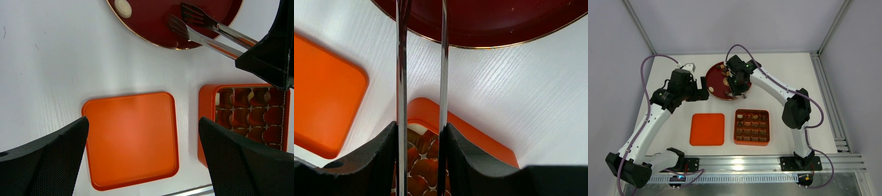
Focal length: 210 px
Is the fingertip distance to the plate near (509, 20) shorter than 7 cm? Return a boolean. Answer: false
